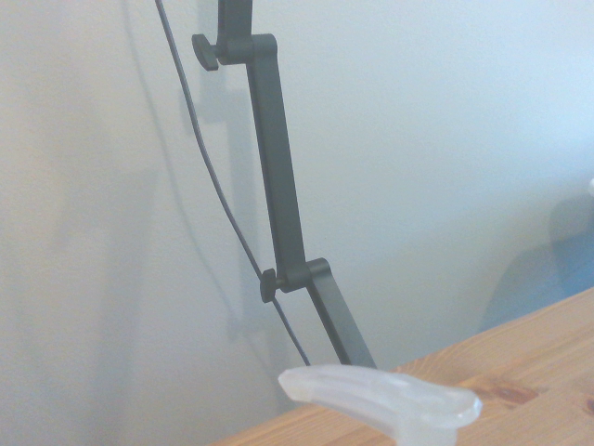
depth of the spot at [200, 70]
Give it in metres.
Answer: Roughly 0.608 m
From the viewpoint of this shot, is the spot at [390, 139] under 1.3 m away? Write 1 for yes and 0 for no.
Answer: 1
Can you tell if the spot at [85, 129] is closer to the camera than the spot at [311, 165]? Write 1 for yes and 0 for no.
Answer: 1
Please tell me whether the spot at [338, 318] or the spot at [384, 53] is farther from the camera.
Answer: The spot at [384, 53]
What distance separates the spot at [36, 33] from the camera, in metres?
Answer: Roughly 0.526 m
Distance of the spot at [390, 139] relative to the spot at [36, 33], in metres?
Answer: Roughly 0.439 m
